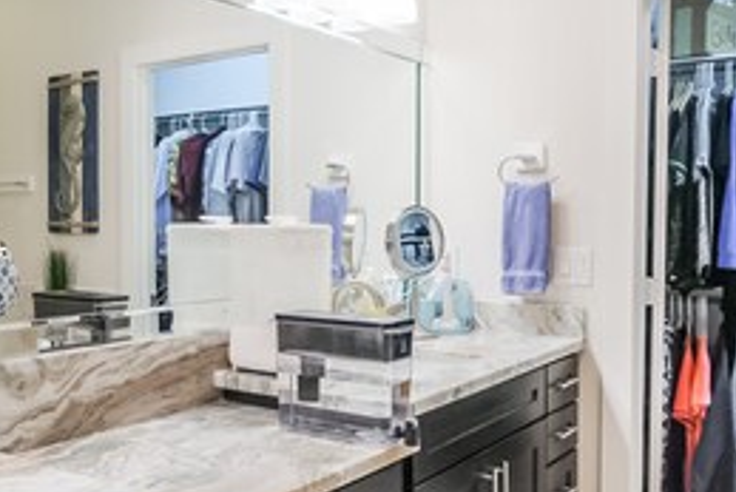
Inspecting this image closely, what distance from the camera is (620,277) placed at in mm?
2810

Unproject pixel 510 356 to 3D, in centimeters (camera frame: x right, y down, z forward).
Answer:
(39, 31, 244)

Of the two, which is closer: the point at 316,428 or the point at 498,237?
the point at 316,428

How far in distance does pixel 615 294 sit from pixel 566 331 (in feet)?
0.65

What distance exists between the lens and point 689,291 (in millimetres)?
3704

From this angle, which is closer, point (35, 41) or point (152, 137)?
point (35, 41)

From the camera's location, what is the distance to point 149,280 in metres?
1.98

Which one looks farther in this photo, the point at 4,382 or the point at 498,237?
the point at 498,237

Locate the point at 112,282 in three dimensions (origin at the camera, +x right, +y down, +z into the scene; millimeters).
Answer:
(-591, 84, 1861)

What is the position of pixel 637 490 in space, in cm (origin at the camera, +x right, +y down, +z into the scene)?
(85, 78, 287)

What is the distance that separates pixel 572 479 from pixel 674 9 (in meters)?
2.19

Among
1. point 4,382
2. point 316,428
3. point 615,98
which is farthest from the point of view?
point 615,98

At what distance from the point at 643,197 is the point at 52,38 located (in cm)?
194

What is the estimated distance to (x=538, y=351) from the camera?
258cm

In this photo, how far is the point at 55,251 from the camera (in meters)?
1.73

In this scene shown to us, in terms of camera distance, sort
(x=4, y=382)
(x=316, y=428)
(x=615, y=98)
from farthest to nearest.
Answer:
(x=615, y=98) → (x=316, y=428) → (x=4, y=382)

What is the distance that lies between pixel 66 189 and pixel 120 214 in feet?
0.56

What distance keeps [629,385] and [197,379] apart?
1.48 meters

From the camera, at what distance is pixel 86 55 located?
5.89ft

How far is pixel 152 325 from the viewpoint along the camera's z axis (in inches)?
77.8

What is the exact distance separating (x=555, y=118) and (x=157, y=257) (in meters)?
1.54

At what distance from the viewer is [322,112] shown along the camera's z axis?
2.62m

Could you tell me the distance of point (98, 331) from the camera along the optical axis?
181 centimetres
